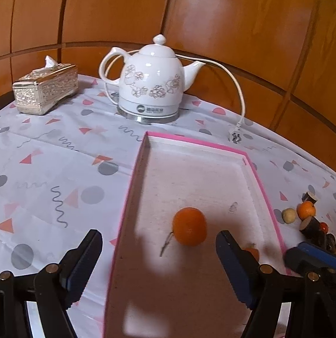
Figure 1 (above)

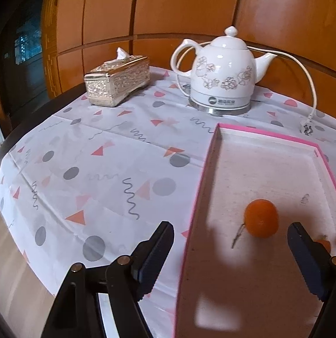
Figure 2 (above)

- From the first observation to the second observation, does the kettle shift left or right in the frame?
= right
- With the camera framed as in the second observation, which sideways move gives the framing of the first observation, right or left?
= right
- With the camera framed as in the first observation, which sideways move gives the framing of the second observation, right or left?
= left
